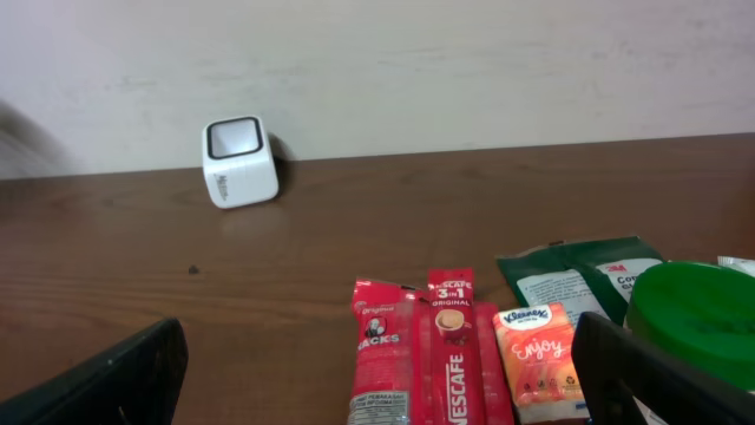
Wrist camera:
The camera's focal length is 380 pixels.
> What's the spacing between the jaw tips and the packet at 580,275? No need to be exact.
Around 290 mm.
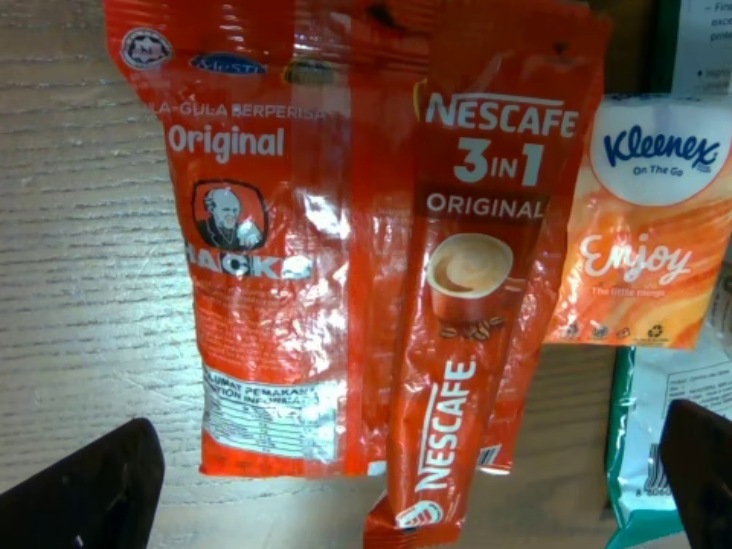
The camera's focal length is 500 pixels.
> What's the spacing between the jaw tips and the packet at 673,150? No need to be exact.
Around 103 mm.
